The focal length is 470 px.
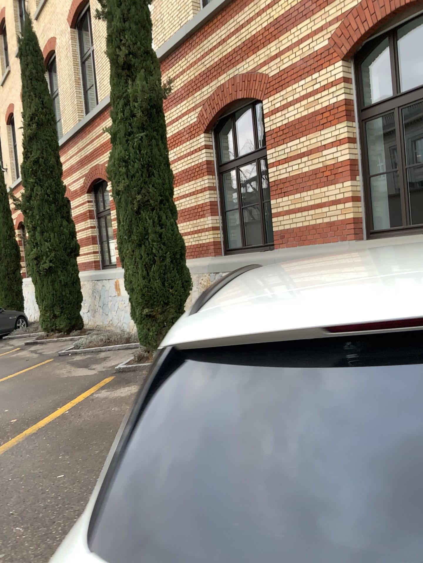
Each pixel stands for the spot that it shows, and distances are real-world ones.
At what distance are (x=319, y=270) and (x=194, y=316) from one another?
1.23ft

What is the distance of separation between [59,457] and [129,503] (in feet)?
12.0

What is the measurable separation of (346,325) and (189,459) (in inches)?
13.5

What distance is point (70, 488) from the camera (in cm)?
342

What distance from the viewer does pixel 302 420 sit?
75 cm

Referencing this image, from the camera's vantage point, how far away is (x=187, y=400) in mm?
877

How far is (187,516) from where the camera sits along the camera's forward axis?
72cm

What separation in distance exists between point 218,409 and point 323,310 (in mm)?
256

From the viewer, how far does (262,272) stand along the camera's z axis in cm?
143

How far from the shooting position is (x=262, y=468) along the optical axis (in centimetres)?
72

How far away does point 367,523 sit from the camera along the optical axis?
622 mm

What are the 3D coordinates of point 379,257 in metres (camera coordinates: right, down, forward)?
(0.45, -0.05, 1.27)

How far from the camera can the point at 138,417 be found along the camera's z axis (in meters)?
0.92

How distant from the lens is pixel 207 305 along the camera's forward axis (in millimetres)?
1152

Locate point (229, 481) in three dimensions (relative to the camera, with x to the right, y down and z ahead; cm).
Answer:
(3, 32, 73)

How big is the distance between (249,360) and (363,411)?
234 mm

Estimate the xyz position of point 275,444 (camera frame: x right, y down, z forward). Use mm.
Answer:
(102, 265, 736)

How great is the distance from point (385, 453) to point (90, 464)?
3.58m
